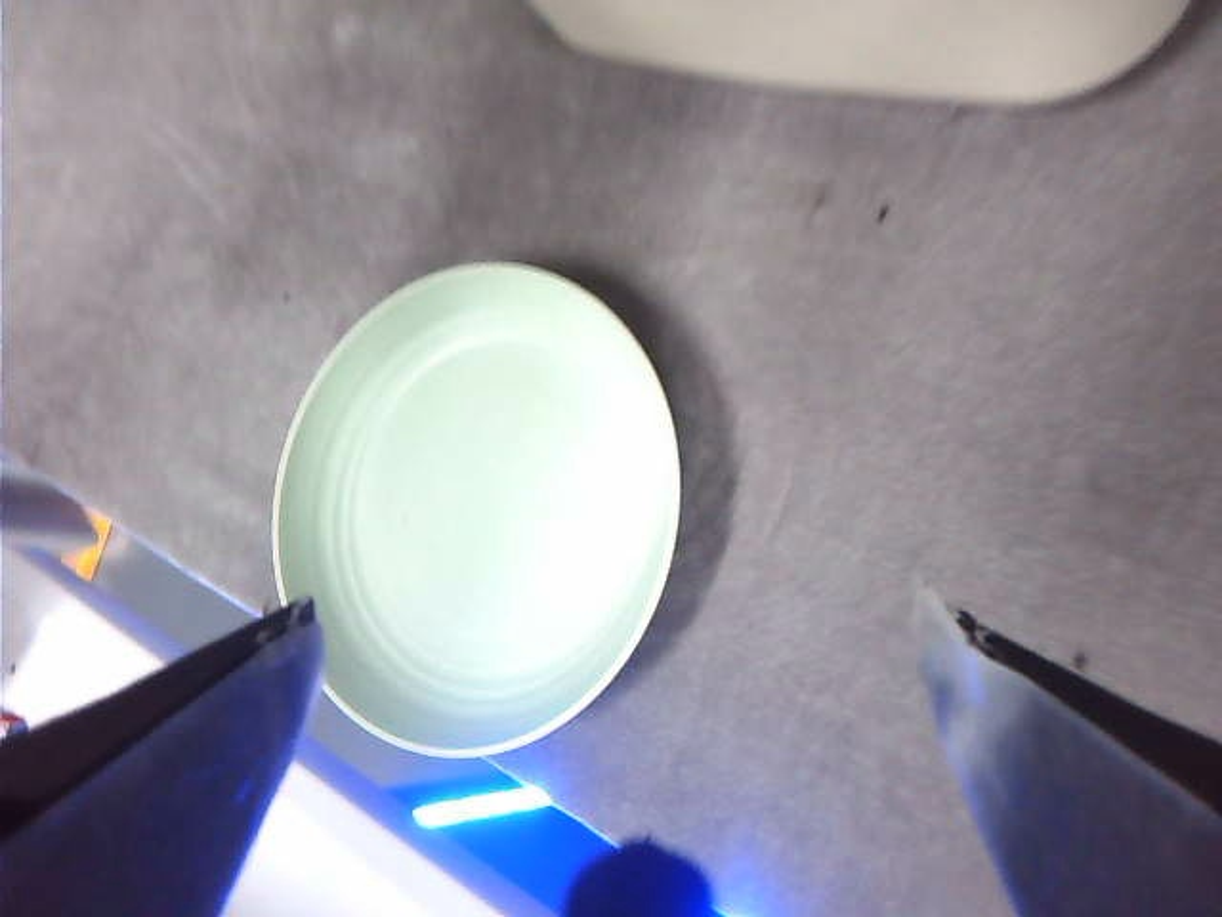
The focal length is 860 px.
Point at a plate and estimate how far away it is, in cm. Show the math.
Pixel: (480, 505)
Opposite edges: (415, 283), (535, 740)
Size in pixels = √((535 - 415)² + (740 - 283)²) = 472 px
Physical size ≈ 19.5 cm
Distance from the camera = focal length · physical size / size in pixels = 860 · 19.5 / 472 = 35.5 cm
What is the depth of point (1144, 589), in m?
0.261
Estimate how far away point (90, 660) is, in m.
0.462
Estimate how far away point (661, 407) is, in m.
0.312
